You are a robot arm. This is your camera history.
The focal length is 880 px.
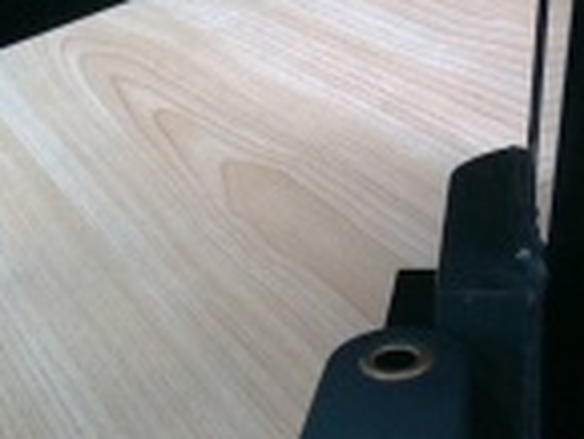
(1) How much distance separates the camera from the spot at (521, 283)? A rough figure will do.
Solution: From where the picture was taken, the spot at (521, 283) is about 3 in away.
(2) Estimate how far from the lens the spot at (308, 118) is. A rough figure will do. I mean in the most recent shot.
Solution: Relative to the camera, the spot at (308, 118) sits at a depth of 13 in.
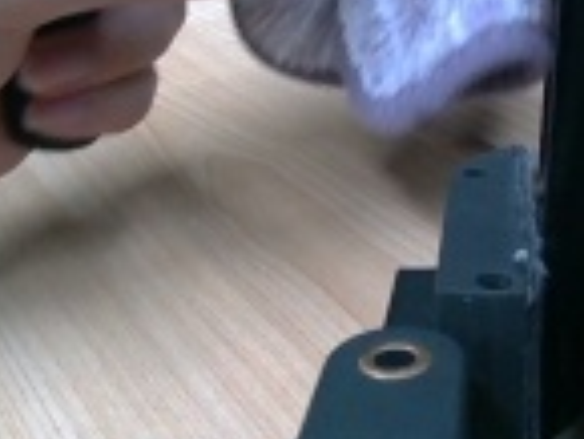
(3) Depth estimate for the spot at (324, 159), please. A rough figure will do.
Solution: By my estimate, the spot at (324, 159) is 11 in from the camera.
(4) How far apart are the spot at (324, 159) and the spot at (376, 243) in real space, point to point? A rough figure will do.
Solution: Measured in 3D, the distance from the spot at (324, 159) to the spot at (376, 243) is 2 in.
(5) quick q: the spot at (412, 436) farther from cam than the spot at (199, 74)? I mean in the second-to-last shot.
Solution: No.
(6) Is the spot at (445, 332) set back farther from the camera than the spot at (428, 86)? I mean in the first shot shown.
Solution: No.
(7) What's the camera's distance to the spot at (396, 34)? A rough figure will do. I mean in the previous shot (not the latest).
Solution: The depth of the spot at (396, 34) is 14 in.
